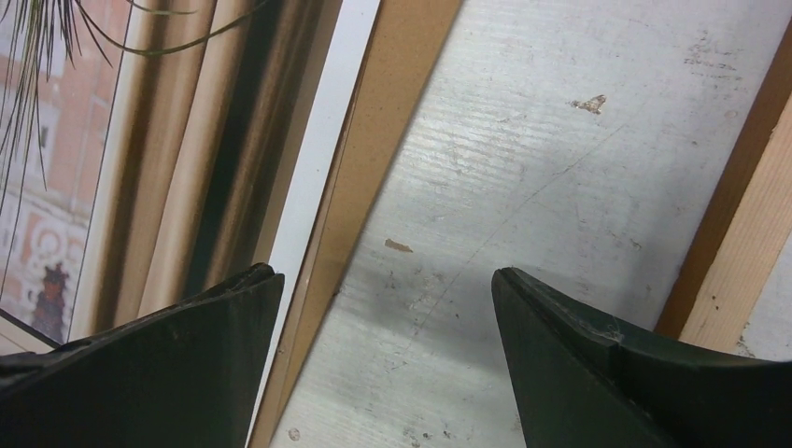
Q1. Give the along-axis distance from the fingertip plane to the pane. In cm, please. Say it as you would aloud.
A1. Seven centimetres

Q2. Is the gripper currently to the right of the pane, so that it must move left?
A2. Yes

